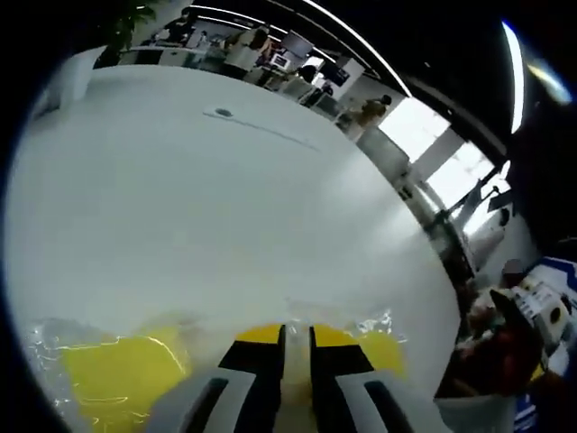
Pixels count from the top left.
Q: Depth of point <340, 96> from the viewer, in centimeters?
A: approx. 486.7 centimeters
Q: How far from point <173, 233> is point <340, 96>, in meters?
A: approx. 6.641 meters
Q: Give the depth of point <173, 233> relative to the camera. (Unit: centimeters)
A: approx. 12.7 centimeters
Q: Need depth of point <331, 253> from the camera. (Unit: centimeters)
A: approx. 22.0 centimeters
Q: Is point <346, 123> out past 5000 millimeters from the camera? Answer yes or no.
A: no
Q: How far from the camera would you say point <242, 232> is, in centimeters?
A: approx. 16.8 centimeters
